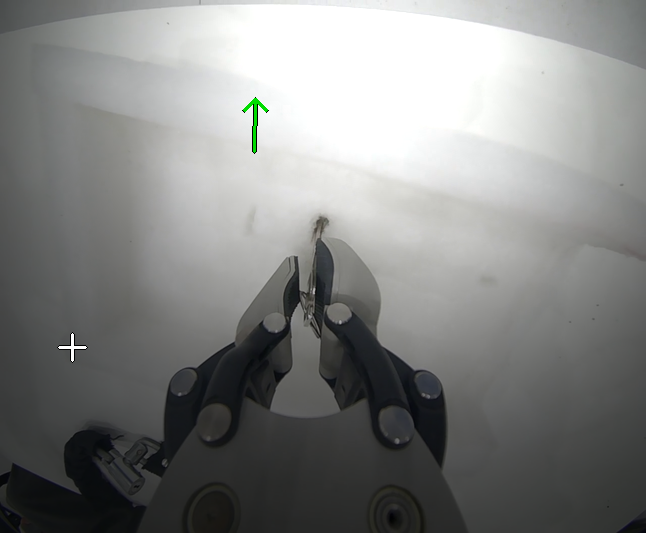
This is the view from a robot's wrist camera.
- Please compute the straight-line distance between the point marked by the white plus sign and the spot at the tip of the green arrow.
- 10.2 inches.
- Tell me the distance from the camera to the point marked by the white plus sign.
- 7.9 inches.
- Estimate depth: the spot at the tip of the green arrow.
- 4.1 inches.
